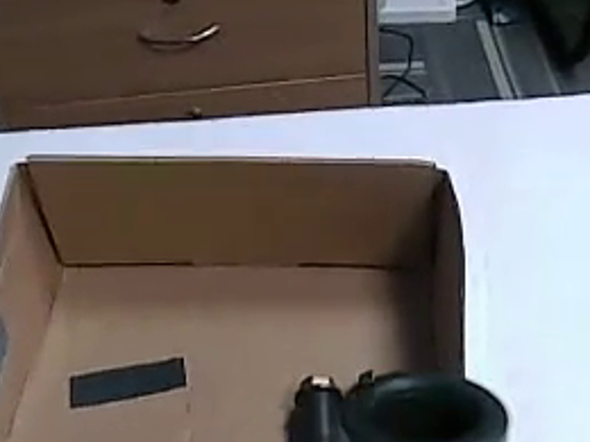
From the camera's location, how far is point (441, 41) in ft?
8.101

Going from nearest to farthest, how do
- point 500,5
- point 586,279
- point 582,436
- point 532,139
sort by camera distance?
point 582,436 → point 586,279 → point 532,139 → point 500,5

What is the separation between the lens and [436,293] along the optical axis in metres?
0.487

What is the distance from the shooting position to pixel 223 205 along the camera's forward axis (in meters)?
0.499

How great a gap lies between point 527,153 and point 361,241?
141mm

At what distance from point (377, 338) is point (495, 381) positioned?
60mm

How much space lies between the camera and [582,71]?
7.759 ft

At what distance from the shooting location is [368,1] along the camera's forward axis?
5.343 ft

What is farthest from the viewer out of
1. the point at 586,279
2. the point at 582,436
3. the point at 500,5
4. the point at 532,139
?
the point at 500,5

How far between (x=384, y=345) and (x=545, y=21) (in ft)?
7.080

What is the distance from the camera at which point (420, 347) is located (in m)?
0.476

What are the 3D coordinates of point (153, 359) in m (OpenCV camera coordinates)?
(-0.065, 0.064, 0.484)

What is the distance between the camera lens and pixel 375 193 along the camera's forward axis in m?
0.487

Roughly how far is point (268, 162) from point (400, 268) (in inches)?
3.51

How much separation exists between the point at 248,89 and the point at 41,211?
1231mm

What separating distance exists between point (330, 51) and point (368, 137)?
3.637 ft

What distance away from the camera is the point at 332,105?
1762 millimetres

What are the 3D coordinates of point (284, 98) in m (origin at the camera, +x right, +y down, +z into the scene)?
(-0.014, -0.201, 1.744)

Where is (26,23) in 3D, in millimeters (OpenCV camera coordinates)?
(-384, -282, 1612)

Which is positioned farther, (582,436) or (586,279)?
(586,279)

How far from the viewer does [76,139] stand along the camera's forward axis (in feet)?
2.028

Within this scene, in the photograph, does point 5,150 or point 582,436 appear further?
point 5,150
